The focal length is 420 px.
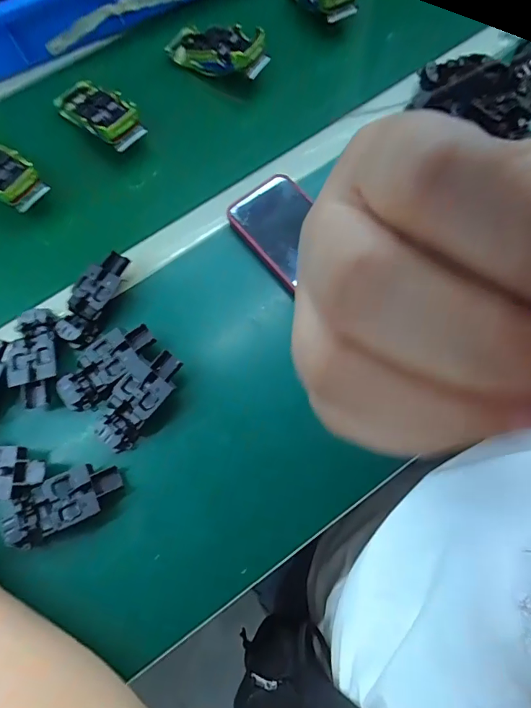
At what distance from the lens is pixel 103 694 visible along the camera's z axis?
0.947 feet

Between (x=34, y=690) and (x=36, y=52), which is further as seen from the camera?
(x=36, y=52)

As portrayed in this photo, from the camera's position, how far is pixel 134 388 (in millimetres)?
374

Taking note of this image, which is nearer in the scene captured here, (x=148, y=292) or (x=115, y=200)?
(x=148, y=292)

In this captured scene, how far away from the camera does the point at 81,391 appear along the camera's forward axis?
38.3 centimetres

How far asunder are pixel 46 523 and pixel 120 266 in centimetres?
23.8

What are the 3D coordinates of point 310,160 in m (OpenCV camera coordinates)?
(0.052, -0.224, 0.482)

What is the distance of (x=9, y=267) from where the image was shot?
0.668 meters

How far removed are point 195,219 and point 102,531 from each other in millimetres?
319

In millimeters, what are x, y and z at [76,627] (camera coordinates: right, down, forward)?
(-149, 216, 329)

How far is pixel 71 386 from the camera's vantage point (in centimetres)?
38.7

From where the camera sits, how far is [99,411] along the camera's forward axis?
1.300 ft

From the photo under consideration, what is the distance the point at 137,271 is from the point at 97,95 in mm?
230

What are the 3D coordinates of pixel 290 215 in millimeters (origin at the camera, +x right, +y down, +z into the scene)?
(26, -146, 440)

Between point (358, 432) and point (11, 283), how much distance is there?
0.731m

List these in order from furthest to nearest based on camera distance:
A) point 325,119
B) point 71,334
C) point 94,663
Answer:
point 325,119, point 71,334, point 94,663

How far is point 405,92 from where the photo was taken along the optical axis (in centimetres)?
48.6

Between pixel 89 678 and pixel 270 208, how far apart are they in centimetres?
42.5

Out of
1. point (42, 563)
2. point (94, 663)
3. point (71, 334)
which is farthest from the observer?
point (71, 334)

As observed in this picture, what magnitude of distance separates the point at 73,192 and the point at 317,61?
1.195 feet

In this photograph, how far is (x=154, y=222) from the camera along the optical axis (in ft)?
1.890

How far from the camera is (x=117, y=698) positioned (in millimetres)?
292

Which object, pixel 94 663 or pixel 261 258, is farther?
pixel 261 258
